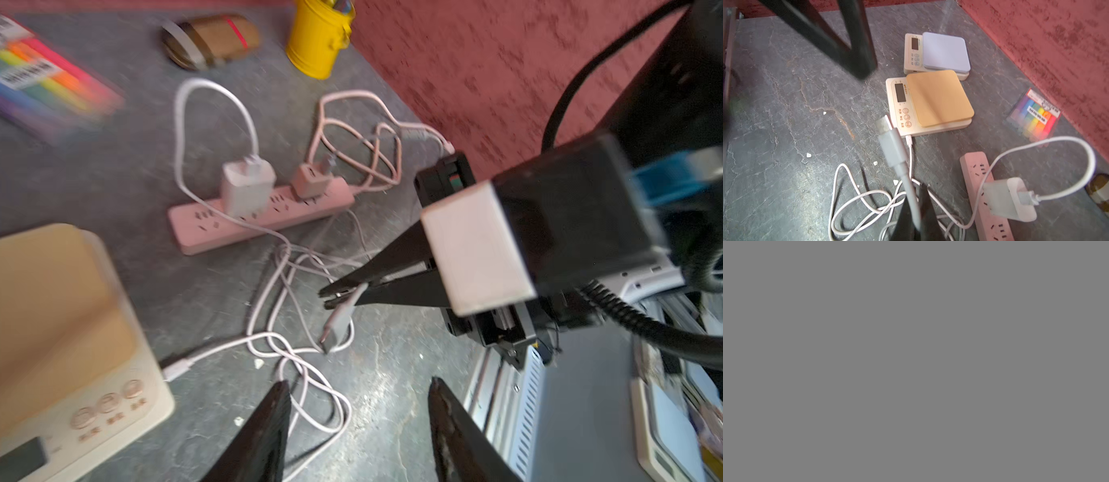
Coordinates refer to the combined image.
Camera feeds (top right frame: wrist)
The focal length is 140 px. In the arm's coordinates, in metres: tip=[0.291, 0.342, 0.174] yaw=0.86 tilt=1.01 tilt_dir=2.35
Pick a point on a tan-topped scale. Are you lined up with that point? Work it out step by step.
Tan-topped scale: pixel (932, 104)
Going straight down, the gripper lands at: (902, 201)
Offset right in the picture ≈ 0.050 m
Offset up in the picture ≈ 0.163 m
Picture right, in the arm's axes = (cos(yaw), sin(yaw)) = (cos(0.86), sin(0.86)) = (0.652, 0.758)
Picture up, in the arm's axes = (-sin(yaw), cos(yaw)) = (-0.758, 0.652)
Move = offset right * picture right + offset up * picture up = 0.050 * (0.652, 0.758) + 0.163 * (-0.758, 0.652) = (-0.091, 0.144) m
New position = tip + move = (0.291, 0.342) + (-0.091, 0.144) = (0.200, 0.486) m
Length of the move = sqrt((-0.091)^2 + 0.144^2) = 0.170 m
Lined up (within 0.02 m)? 0.170 >= 0.02, so no
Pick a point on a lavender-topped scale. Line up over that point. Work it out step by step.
Lavender-topped scale: pixel (942, 54)
Going straight down, the gripper lands at: (902, 201)
Offset right in the picture ≈ 0.083 m
Offset up in the picture ≈ 0.311 m
Picture right, in the arm's axes = (cos(yaw), sin(yaw)) = (cos(0.86), sin(0.86)) = (0.652, 0.758)
Picture up, in the arm's axes = (-sin(yaw), cos(yaw)) = (-0.758, 0.652)
Move = offset right * picture right + offset up * picture up = 0.083 * (0.652, 0.758) + 0.311 * (-0.758, 0.652) = (-0.182, 0.266) m
New position = tip + move = (0.291, 0.342) + (-0.182, 0.266) = (0.109, 0.608) m
Length of the move = sqrt((-0.182)^2 + 0.266^2) = 0.322 m
Already lined up (within 0.02 m)? 0.322 >= 0.02, so no
